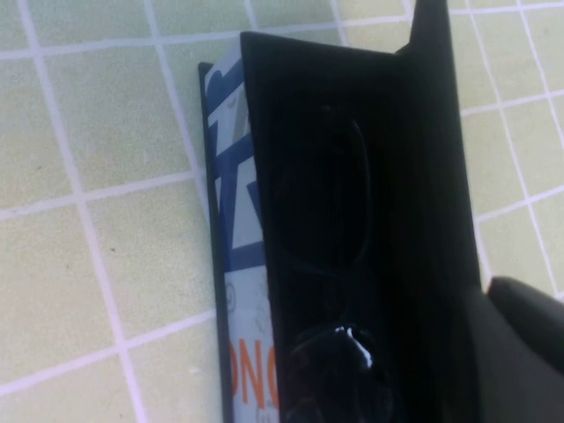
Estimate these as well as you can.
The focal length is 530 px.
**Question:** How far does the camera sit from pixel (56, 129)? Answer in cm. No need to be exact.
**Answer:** 17 centimetres

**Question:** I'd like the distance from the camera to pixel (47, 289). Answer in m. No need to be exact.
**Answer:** 0.16 metres

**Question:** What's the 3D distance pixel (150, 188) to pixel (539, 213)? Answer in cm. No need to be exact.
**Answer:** 18 centimetres

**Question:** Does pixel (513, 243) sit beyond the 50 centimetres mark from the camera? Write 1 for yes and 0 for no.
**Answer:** 0

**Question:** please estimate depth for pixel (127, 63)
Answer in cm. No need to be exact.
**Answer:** 18 centimetres

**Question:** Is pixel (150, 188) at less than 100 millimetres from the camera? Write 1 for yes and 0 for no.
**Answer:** 0

